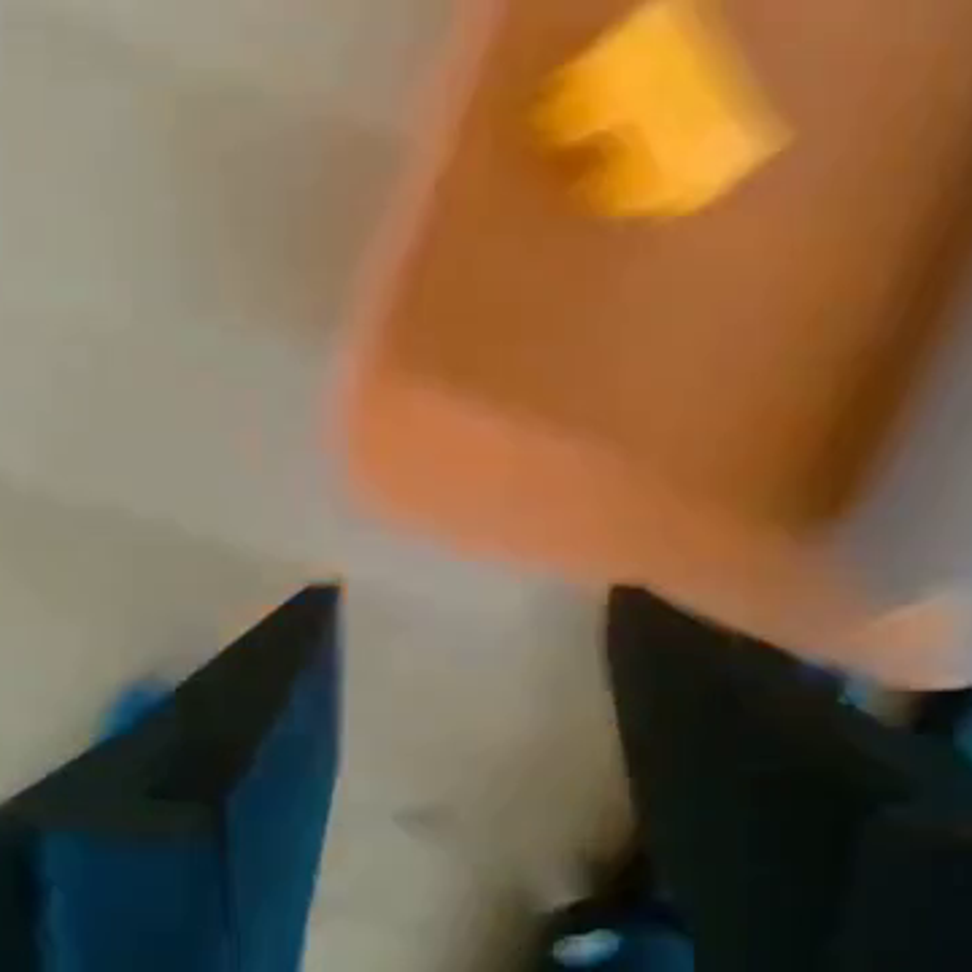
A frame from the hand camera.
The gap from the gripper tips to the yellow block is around 10 cm.
